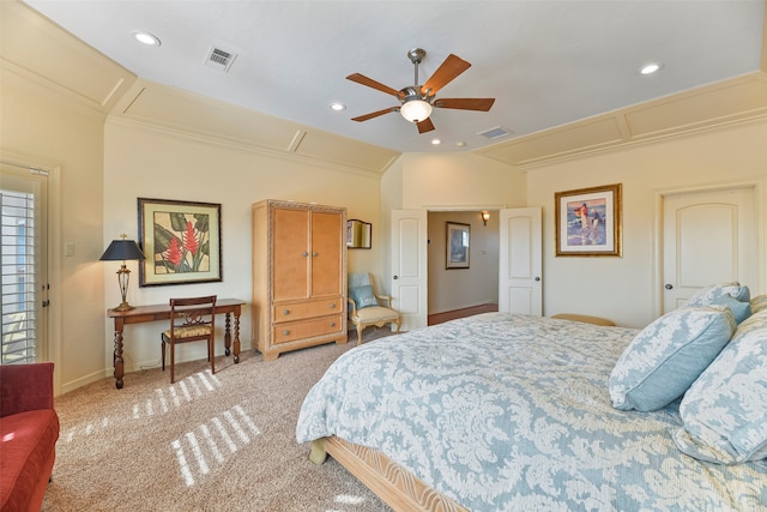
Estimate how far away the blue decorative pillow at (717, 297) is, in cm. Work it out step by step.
Edge pixels: (692, 296), (750, 314)
Real size ≈ 33.1 cm
Apparent size = √((750 - 692)² + (314 - 296)²) = 61 px
Focal length ≈ 320 px
Distance from the camera = focal length × real size / apparent size = 320 × 33.1 / 61 = 173.6 cm
